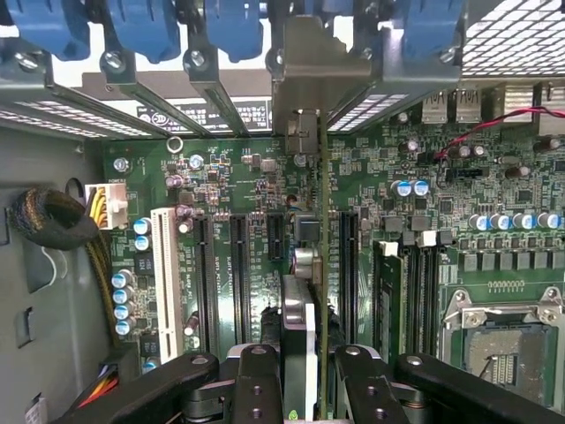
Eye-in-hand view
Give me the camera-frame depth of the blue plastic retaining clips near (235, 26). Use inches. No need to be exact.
3 in
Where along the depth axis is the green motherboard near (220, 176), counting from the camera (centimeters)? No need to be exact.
19 cm
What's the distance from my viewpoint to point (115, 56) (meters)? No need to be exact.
0.08 m
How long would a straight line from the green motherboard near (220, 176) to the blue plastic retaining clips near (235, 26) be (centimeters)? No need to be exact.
13 cm
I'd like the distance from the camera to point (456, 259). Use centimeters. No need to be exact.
20 cm
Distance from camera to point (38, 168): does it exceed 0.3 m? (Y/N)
N
